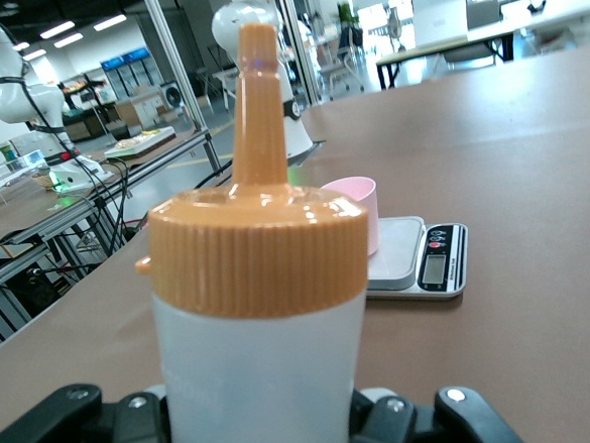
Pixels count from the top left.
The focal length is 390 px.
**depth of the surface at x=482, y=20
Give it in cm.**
~263.8 cm.

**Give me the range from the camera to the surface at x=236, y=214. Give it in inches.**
~3.1 in.

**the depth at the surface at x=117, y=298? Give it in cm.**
~64.4 cm.

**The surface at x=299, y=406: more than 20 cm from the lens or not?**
No.

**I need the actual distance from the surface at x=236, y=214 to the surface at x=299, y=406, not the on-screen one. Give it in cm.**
~4.5 cm.

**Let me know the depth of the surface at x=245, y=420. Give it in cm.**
~8.5 cm.

